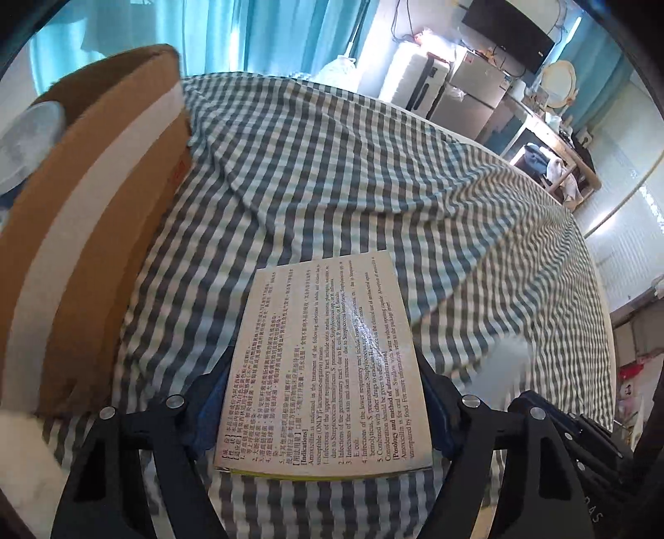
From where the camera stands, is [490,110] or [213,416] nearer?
[213,416]

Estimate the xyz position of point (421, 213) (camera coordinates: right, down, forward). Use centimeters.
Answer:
(11.5, -8.2, 27.3)

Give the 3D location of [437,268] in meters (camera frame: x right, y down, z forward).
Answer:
(0.122, -0.017, 0.252)

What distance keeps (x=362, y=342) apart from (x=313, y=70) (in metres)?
2.10

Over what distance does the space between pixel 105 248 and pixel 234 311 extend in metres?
0.11

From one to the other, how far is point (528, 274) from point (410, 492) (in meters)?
0.33

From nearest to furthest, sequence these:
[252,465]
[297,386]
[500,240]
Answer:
[252,465]
[297,386]
[500,240]

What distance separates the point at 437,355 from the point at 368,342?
5.81 inches

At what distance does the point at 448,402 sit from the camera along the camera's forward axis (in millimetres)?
76

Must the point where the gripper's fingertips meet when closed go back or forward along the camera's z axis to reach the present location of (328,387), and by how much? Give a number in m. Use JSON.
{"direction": "back", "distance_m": 0.038}

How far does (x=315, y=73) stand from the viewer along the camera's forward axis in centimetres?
143.7

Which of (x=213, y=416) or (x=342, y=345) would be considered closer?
(x=213, y=416)

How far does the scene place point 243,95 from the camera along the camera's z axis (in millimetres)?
282

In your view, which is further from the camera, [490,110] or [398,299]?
[490,110]

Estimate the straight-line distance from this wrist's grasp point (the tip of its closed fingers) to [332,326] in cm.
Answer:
2.3

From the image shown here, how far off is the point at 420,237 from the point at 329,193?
11.0 cm

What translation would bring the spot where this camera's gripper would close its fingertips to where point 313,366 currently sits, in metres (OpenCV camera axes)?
(-0.004, -0.001, -0.029)

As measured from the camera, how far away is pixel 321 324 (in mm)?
117

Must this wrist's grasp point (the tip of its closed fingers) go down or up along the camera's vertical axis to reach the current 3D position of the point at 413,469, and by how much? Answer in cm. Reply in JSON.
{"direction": "down", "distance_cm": 2.5}

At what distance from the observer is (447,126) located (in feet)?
4.35

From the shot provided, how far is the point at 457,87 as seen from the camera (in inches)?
40.93

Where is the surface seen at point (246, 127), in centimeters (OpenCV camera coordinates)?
(-9.7, -20.0, 27.0)

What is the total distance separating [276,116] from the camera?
28.2cm

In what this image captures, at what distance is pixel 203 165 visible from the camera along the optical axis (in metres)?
0.24

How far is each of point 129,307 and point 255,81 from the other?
354mm

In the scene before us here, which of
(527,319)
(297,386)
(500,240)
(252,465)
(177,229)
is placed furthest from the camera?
(500,240)

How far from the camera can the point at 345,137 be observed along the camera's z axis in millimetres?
287
